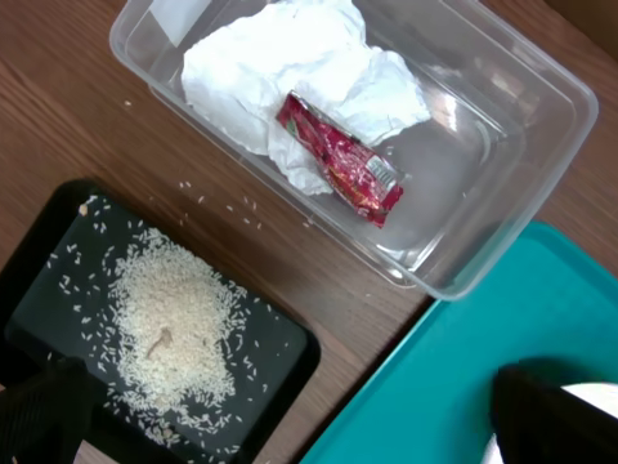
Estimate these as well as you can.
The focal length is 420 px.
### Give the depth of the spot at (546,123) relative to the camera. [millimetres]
Somewhere near 347 mm.

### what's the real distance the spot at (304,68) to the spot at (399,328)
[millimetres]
254 mm or so.

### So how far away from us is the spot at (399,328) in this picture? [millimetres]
I'd say 401 mm.

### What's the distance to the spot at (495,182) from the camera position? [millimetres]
Looks like 397 mm.

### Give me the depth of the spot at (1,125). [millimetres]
I'd estimate 389 mm.

